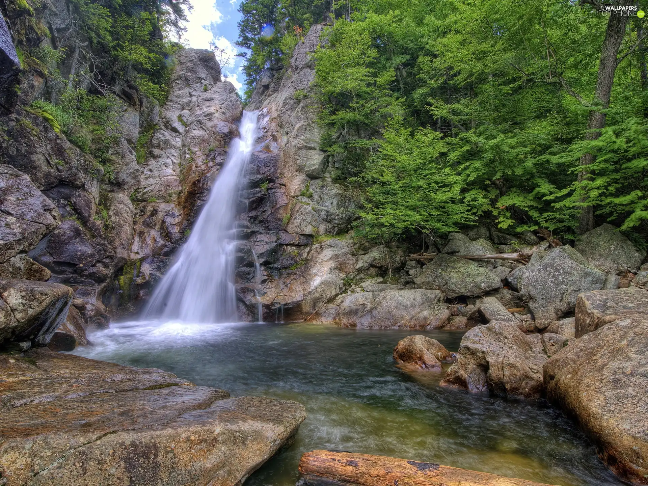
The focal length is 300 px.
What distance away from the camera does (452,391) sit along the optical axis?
5.77 m

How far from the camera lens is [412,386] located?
20.0 ft

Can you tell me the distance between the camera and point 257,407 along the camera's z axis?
407cm

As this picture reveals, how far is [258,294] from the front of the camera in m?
13.6

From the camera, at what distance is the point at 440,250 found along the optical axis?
14.1 m

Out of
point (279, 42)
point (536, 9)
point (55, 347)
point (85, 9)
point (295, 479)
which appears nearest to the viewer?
point (295, 479)

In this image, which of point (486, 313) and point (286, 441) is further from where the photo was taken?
point (486, 313)

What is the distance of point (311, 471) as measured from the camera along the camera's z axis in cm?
322

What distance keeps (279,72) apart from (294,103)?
395 inches

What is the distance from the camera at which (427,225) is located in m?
12.6

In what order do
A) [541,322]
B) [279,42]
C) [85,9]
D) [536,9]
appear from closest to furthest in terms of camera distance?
[541,322] → [536,9] → [85,9] → [279,42]

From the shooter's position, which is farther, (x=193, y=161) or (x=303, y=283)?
(x=193, y=161)

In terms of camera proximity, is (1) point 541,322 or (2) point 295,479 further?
(1) point 541,322

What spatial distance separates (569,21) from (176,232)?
65.5 ft

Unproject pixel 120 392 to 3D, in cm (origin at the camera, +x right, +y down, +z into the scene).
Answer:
(-285, 209, 427)

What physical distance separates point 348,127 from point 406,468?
63.1 ft

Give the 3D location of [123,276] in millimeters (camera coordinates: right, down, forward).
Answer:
(-8360, 1387, 12695)

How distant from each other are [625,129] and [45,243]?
16845 millimetres

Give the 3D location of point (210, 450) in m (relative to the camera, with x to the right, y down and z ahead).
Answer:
(-1.12, 2.05, 3.01)

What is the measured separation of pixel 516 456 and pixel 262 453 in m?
3.21

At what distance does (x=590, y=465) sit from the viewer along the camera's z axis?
3.65m

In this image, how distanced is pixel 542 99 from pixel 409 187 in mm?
8051

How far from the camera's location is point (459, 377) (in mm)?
5949
